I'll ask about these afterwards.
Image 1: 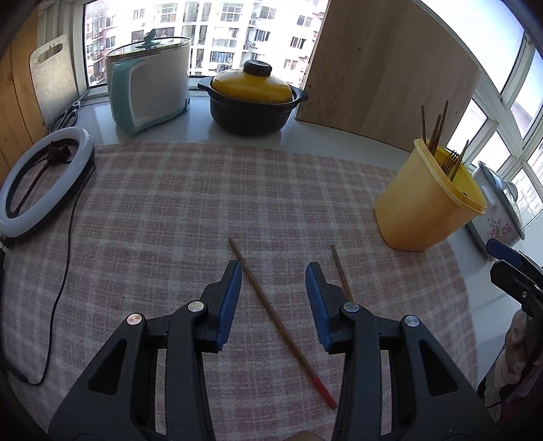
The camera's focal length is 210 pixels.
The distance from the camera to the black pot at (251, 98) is 29 centimeters.
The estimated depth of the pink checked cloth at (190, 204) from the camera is 24 centimeters.
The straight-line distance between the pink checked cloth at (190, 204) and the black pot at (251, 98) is 19 centimeters.
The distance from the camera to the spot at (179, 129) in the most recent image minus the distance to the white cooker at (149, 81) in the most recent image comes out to 9 centimeters.
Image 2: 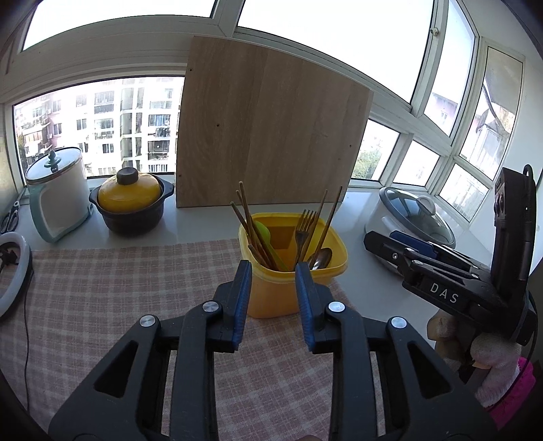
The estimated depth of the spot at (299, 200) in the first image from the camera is 29 centimeters.
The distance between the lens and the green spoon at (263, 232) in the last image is 30 centimeters.
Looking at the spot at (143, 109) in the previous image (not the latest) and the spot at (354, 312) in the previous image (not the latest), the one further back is the spot at (143, 109) in the previous image (not the latest).
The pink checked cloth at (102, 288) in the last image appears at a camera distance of 26 centimeters.
